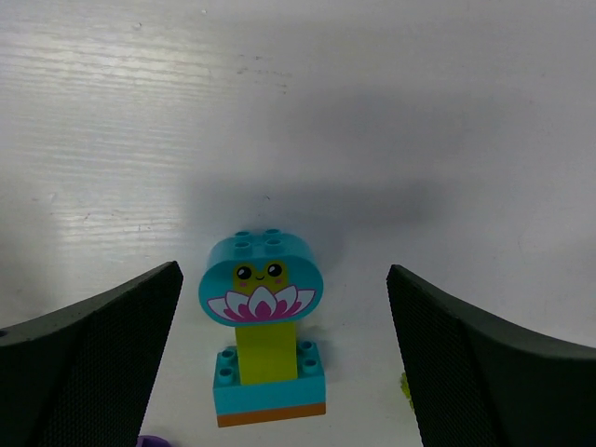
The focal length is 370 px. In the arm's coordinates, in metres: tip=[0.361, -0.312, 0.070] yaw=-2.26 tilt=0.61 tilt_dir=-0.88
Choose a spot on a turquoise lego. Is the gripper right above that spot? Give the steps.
Turquoise lego: at (262, 278)
Going straight down, the gripper lands at: (275, 240)
Offset right in the image ≈ -0.007 m
Offset up in the image ≈ -0.018 m
Image right, in the arm's axes = (cos(yaw), sin(yaw)) = (cos(-2.26), sin(-2.26)) = (-0.636, -0.772)
Image up, in the arm's axes = (-sin(yaw), cos(yaw)) = (0.772, -0.636)
Move = offset right * image right + offset up * image up = -0.007 * (-0.636, -0.772) + (-0.018) * (0.772, -0.636) = (-0.009, 0.017) m
Target = tip + move = (0.361, -0.312) + (-0.009, 0.017) = (0.352, -0.295) m
Distance to move = sqrt((-0.009)^2 + 0.017^2) = 0.019 m
Lined up (within 0.02 m)? 0.019 < 0.02, so yes
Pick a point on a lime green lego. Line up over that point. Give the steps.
Lime green lego: at (265, 346)
Going straight down, the gripper lands at: (275, 240)
Offset right in the image ≈ -0.006 m
Offset up in the image ≈ -0.058 m
Image right, in the arm's axes = (cos(yaw), sin(yaw)) = (cos(-2.26), sin(-2.26)) = (-0.636, -0.772)
Image up, in the arm's axes = (-sin(yaw), cos(yaw)) = (0.772, -0.636)
Move = offset right * image right + offset up * image up = -0.006 * (-0.636, -0.772) + (-0.058) * (0.772, -0.636) = (-0.041, 0.042) m
Target = tip + move = (0.361, -0.312) + (-0.041, 0.042) = (0.320, -0.270) m
Distance to move = sqrt((-0.041)^2 + 0.042^2) = 0.059 m
Lined up already (within 0.02 m)? 0.059 >= 0.02, so no
